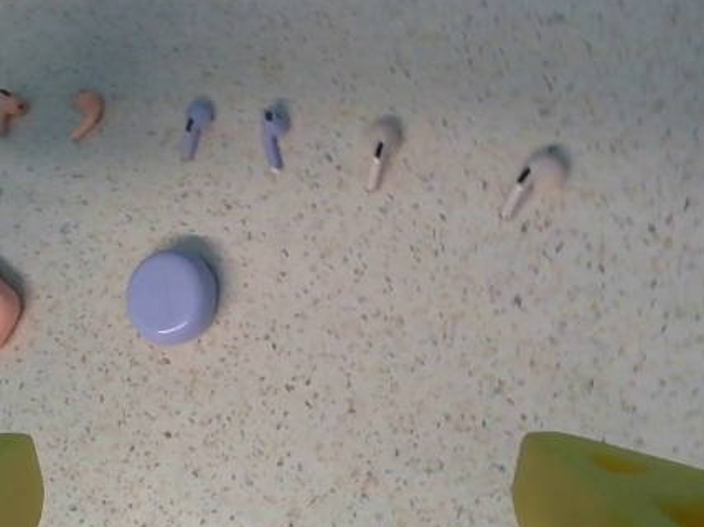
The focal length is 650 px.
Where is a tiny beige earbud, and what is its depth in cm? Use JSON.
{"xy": [89, 102], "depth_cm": 38.5}
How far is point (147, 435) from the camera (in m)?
0.332
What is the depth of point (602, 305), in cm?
25.8
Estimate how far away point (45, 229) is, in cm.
39.1
